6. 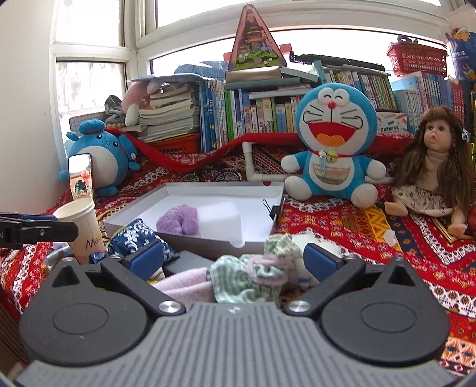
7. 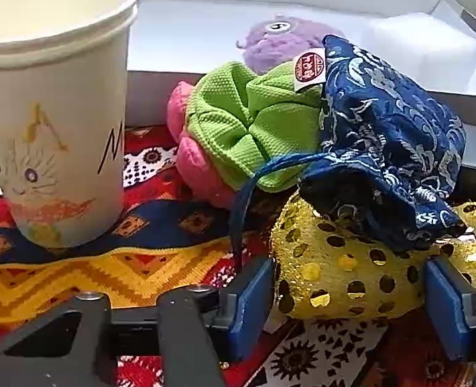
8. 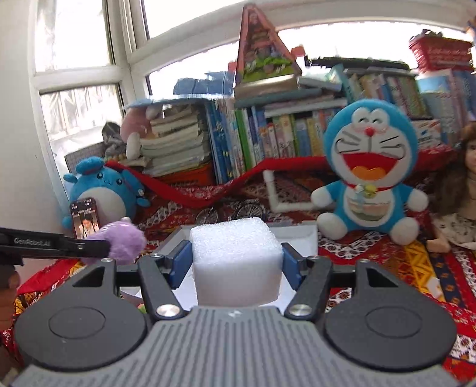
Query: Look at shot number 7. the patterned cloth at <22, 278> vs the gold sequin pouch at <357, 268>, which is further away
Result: the patterned cloth
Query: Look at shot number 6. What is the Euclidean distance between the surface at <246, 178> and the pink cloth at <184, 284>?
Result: approximately 46.9 cm
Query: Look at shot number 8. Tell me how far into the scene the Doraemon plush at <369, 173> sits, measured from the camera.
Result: approximately 31.6 cm
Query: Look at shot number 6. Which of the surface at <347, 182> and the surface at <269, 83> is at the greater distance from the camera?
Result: the surface at <269, 83>
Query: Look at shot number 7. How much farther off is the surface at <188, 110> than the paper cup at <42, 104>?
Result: approximately 5.8 cm
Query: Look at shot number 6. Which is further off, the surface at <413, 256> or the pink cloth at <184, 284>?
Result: the surface at <413, 256>
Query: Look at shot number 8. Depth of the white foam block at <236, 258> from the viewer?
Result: approximately 12.5 cm
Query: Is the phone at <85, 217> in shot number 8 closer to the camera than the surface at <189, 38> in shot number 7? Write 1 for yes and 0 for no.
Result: 0
